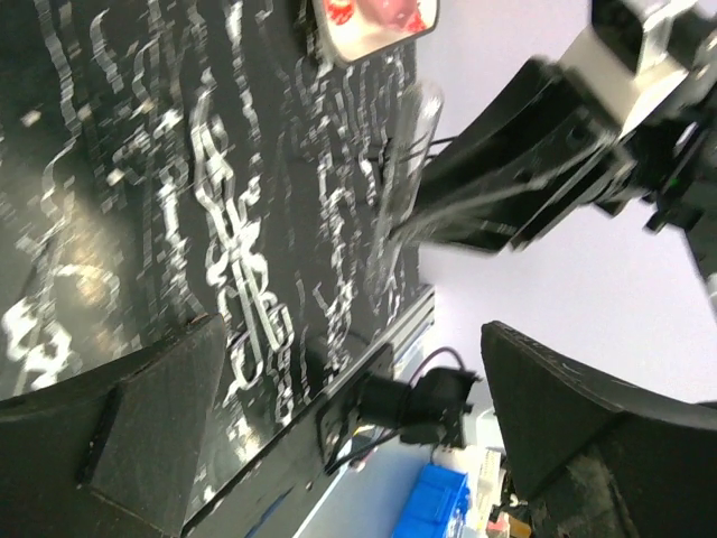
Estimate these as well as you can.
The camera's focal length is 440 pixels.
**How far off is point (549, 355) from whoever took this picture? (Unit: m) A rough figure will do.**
approximately 0.11 meters

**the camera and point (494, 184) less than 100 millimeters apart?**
nope

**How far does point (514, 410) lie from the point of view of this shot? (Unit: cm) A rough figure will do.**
approximately 12 centimeters

